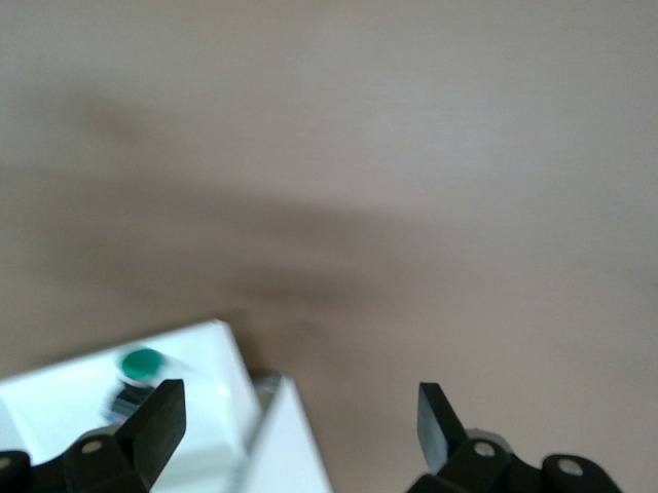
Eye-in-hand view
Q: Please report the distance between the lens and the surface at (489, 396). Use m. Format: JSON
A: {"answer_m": 0.436}
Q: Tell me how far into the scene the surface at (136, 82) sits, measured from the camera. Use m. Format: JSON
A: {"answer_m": 0.406}
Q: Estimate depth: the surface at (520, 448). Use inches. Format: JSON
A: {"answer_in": 17.5}
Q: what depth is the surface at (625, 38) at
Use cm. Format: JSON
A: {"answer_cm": 35.5}
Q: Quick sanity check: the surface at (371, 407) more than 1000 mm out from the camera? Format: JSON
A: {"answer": false}
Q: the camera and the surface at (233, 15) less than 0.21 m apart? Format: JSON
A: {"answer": false}
